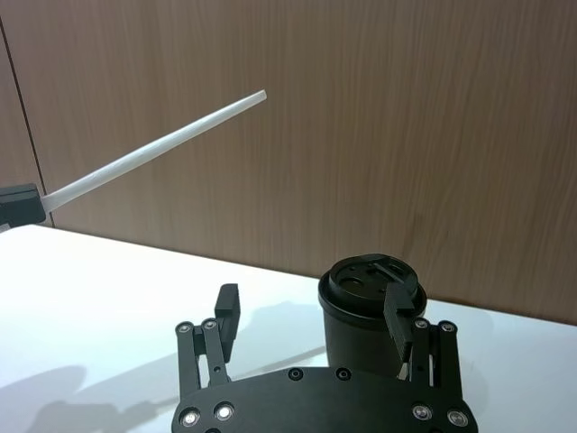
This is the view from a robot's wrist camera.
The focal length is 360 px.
the spot at pixel 67,317 range from camera: 0.41 m.
sensor-to-spot at pixel 261,14 distance: 0.39 m.
depth at the spot at pixel 405,297: 0.16 m.
the spot at pixel 535,311 to the spot at pixel 261,14 straight line: 0.47 m.
camera depth of the spot at pixel 535,311: 0.42 m.
